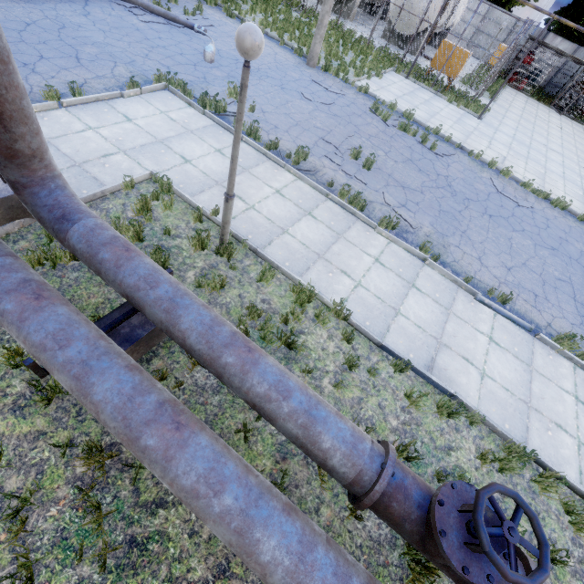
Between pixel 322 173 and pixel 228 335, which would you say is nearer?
pixel 228 335

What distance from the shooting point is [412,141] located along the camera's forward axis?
11875 mm

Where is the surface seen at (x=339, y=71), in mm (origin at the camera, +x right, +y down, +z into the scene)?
(2246, -10330, 13688)

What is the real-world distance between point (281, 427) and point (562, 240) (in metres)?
12.6

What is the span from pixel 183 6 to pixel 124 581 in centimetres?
1855

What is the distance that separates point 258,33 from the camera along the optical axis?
3076mm

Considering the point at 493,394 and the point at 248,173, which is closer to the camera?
the point at 493,394

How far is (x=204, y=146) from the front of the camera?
301 inches

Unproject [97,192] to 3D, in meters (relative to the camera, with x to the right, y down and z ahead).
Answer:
(-3.70, -1.88, 5.55)

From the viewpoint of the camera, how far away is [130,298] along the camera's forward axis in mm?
3508

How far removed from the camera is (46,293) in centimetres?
311

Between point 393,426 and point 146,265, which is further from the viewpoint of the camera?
point 393,426

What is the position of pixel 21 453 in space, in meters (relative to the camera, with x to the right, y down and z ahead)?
(-3.01, 1.79, 3.25)

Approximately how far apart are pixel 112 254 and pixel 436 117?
55.2ft

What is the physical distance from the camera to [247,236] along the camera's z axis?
18.9 ft

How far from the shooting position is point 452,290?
23.0 feet

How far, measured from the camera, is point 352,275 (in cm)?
638

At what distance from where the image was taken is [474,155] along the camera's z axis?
1281cm

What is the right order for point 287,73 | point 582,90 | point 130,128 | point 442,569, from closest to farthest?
1. point 442,569
2. point 130,128
3. point 287,73
4. point 582,90

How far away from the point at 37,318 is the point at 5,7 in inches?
494

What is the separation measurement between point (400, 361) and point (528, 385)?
10.2 feet

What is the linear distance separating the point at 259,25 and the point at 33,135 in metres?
17.1

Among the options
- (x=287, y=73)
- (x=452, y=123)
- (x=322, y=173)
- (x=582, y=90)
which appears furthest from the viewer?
(x=582, y=90)
